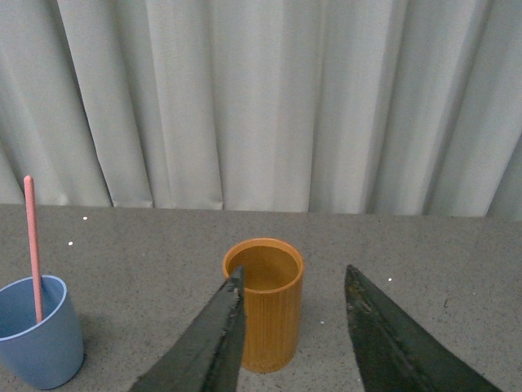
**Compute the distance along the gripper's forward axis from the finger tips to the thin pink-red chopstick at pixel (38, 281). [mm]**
156 millimetres

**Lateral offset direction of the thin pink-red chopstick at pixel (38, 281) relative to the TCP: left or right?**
left

